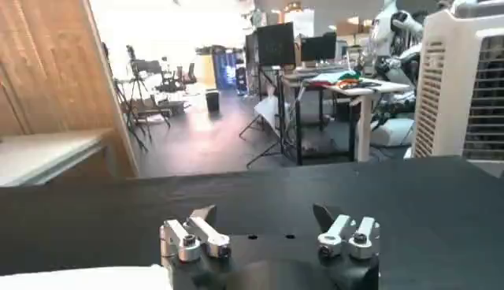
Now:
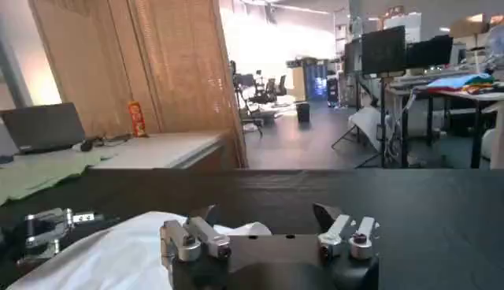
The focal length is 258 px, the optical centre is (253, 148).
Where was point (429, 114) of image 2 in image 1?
[320, 103]
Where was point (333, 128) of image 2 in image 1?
[241, 117]
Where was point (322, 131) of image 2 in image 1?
[231, 120]
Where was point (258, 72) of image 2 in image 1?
[164, 58]
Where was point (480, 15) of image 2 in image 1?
[357, 17]
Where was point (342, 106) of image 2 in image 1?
[250, 95]
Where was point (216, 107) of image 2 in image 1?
[96, 103]
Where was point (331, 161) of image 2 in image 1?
[239, 150]
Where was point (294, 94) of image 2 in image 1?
[205, 82]
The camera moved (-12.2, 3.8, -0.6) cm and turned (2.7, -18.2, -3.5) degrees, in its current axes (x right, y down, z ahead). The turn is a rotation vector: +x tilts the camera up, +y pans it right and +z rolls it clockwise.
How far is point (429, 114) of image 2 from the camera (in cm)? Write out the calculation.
Match in image 1: (320, 103)
Lens distortion: small
Without the rotation = (320, 103) rotated by (-2.7, 18.2, 3.5) degrees = (421, 117)
Parallax in x = 421 - 429 = -8 px, too small to triangulate
Depth by eye: about 299.5 cm
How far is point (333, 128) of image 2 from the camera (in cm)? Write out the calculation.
Match in image 1: (241, 117)
Lens distortion: small
Without the rotation = (241, 117) rotated by (-2.7, 18.2, 3.5) degrees = (326, 130)
Parallax in x = 326 - 333 = -7 px, too small to triangulate
Depth by eye: about 441.3 cm
